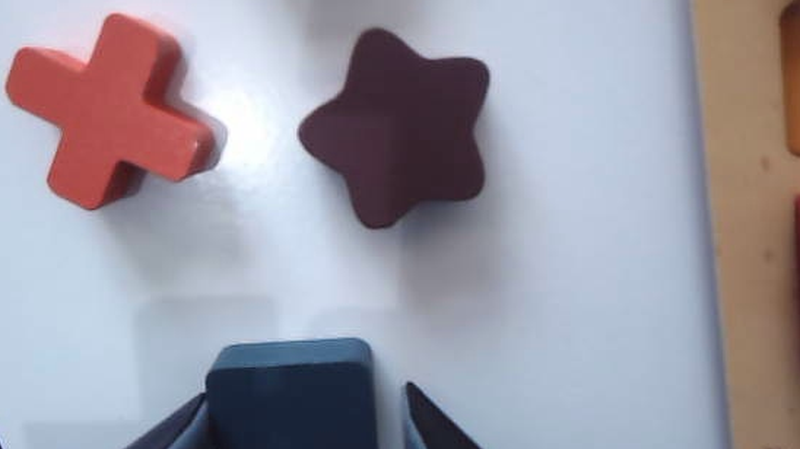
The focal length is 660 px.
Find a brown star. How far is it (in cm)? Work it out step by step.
Position in the image: (399, 123)
Edges: (368, 227), (424, 57)
Size in pixels = √((424 − 368)² + (227 − 57)²) = 179 px
Real size ≈ 3.1 cm
Depth = focal length × real size ÷ size in pixels = 660 × 3.1 ÷ 179 = 11.4 cm
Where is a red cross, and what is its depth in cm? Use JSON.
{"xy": [111, 105], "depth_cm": 12.0}
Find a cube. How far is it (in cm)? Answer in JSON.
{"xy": [295, 424], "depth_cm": 13.4}
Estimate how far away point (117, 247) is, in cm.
14.1
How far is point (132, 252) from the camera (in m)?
0.14
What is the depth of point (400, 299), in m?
0.14
